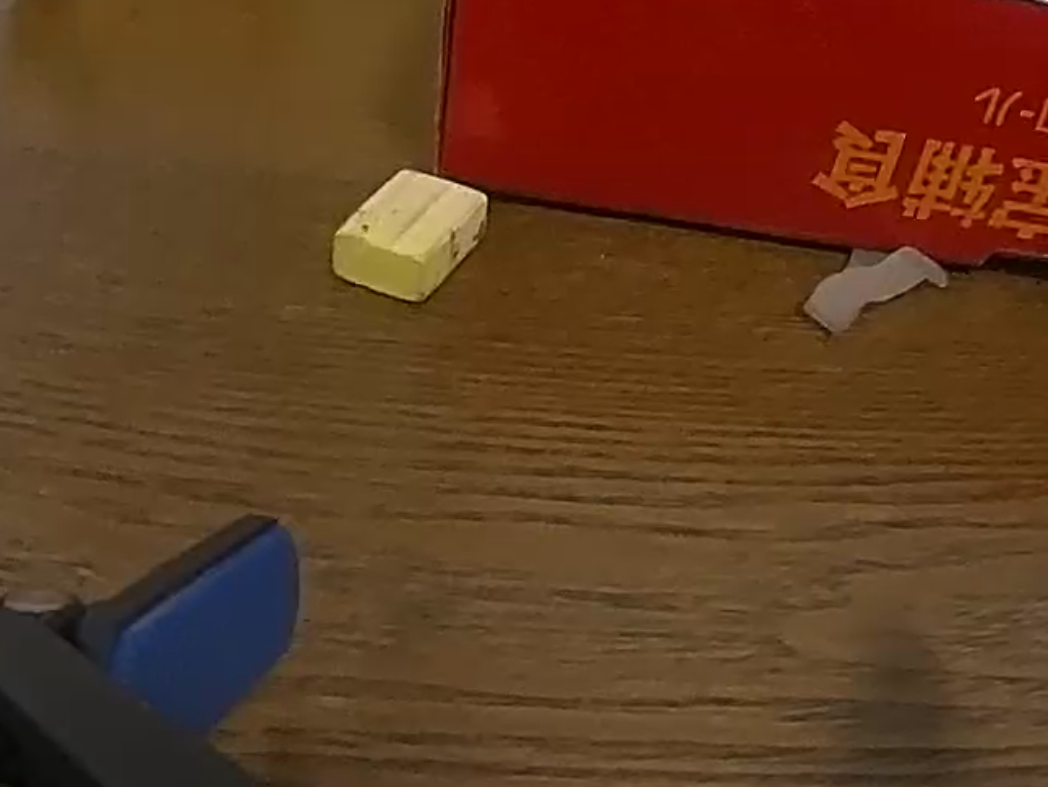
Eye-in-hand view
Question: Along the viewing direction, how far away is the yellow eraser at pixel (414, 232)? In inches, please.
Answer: 9.7 inches

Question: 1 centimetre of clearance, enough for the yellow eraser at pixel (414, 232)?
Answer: nope

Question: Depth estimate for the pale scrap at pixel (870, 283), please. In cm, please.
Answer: 27.1 centimetres

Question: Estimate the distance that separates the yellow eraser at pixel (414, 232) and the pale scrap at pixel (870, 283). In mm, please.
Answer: 101 millimetres

